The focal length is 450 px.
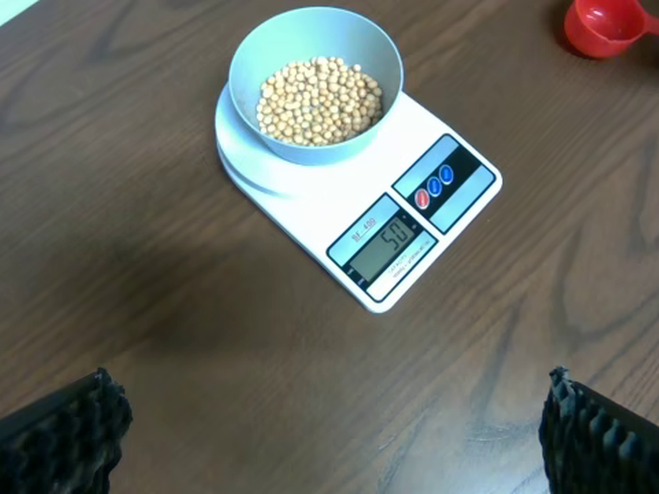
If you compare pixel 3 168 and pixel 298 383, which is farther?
pixel 3 168

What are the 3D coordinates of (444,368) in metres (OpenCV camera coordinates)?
(0.083, 0.087, 0.319)

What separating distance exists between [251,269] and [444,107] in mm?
219

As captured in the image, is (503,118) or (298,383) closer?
(298,383)

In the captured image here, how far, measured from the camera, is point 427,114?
14.33 inches

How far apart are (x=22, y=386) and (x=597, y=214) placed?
46.0 cm

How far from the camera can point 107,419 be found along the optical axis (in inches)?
3.73

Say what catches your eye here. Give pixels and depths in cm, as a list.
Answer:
- scale (445, 179): 34.8 cm
- bowl (249, 55): 32.4 cm

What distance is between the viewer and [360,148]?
1.037 feet

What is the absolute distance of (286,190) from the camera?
332 mm

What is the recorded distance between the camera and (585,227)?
352 mm

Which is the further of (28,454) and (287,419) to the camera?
(287,419)

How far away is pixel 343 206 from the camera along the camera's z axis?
0.34 meters

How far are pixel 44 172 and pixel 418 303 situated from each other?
0.34 meters

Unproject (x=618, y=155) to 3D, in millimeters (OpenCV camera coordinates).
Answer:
(245, -78, 372)

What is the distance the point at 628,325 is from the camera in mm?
325

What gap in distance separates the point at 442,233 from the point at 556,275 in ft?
0.31

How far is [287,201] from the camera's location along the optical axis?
1.118ft
